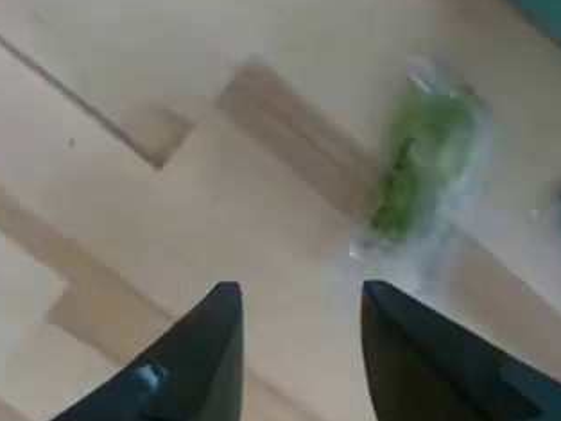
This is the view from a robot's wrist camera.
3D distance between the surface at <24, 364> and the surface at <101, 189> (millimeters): 60
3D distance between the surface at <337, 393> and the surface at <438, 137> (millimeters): 84
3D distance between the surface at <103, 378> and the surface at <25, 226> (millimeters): 52
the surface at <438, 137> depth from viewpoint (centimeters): 17
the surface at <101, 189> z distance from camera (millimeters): 170
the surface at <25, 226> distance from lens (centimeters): 17
